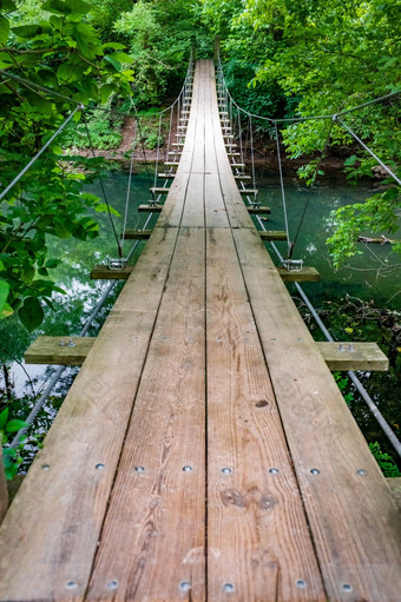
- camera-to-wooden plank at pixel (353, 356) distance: 2.37 metres.
